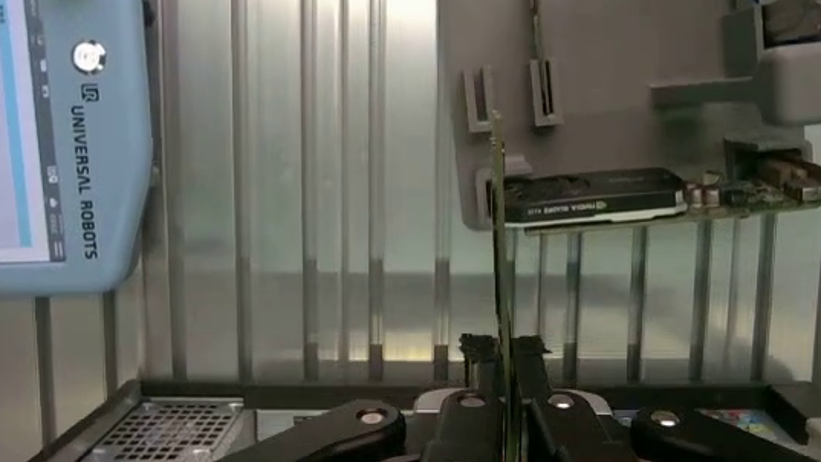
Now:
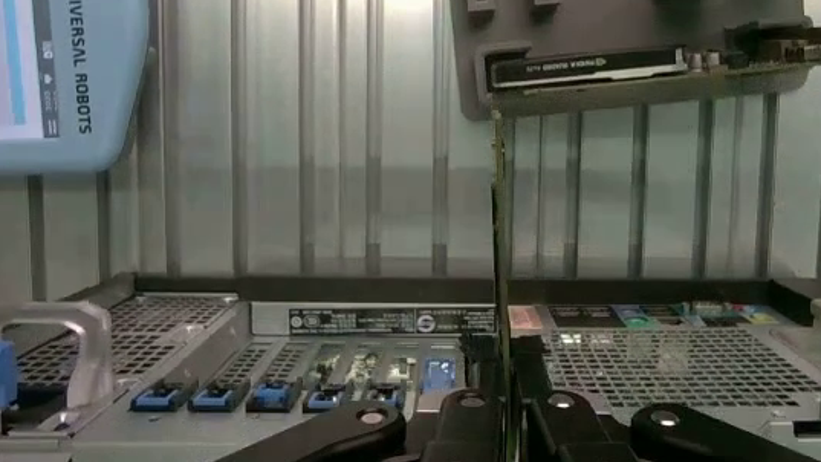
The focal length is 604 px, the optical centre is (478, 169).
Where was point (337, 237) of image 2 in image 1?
[340, 340]
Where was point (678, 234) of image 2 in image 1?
[675, 335]
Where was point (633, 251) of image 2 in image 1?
[632, 351]
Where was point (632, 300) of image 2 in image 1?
[630, 405]
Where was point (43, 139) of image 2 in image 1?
[49, 263]
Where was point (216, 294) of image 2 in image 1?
[222, 399]
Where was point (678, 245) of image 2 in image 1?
[675, 345]
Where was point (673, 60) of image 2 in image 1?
[673, 202]
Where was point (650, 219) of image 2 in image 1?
[649, 321]
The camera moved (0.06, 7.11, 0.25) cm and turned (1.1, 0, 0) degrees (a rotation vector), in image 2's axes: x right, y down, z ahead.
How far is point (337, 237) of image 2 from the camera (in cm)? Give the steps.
Same point in image 1: (340, 340)
Lens distortion: small
Without the rotation = (340, 340) rotated by (-1.1, 0, 0) degrees = (339, 353)
Shift in y = 353 - 237 = 116 px
Pixels from centre = 353 - 169 = 184 px
Depth = (focal length * move down - pixels from centre * move ahead) / shift = (604 * 7.11 - 184 * 0.25) / 116 = (4294.44 - 46) / 116 = 4248.44 / 116 = 36.6 cm
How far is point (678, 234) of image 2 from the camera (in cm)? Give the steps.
Same point in image 1: (675, 335)
Lens distortion: small
Without the rotation = (675, 335) rotated by (-1.1, 0, 0) degrees = (676, 348)
Shift in y = 348 - 234 = 114 px
Pixels from centre = 348 - 169 = 179 px
Depth = (focal length * move down - pixels from centre * move ahead) / shift = (604 * 7.11 - 179 * 0.25) / 114 = (4294.44 - 44.75) / 114 = 4249.69 / 114 = 37.3 cm
